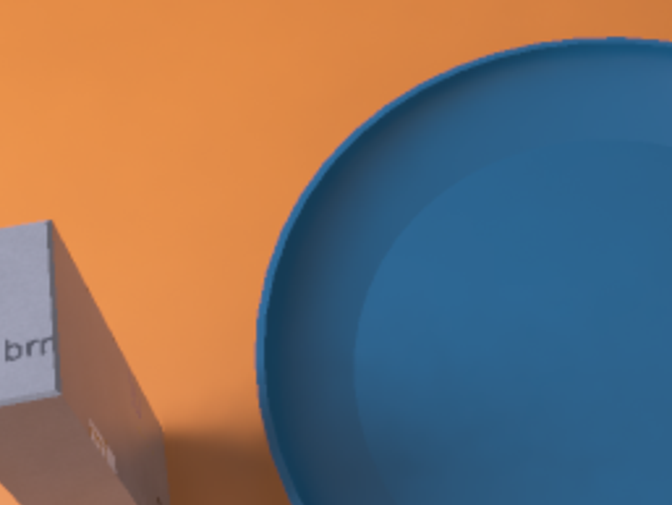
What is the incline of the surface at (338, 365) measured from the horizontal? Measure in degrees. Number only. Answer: 24
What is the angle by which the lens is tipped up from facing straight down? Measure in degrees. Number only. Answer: 32
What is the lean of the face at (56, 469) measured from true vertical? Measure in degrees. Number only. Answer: 0
